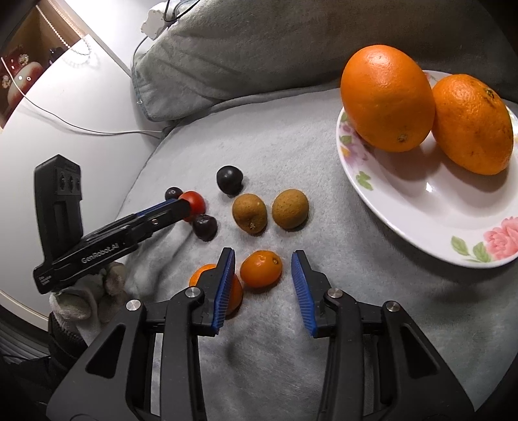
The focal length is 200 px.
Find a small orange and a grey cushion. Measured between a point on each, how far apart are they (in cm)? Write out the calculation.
Small orange: pixel (261, 268), depth ~ 11.9 cm
Grey cushion: pixel (229, 49), depth ~ 21.0 cm
Offset in the image plane ~ 25.6 cm
Depth offset = 21.0 - 11.9 = 9.1 cm
Distance = sqrt(offset in the image plane**2 + depth offset**2) = sqrt(25.6**2 + 9.1**2) = 27.2 cm
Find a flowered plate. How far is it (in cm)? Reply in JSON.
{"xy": [423, 208], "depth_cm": 9.0}
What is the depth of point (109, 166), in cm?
34.9
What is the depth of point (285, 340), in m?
0.097
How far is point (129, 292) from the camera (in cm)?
19.6
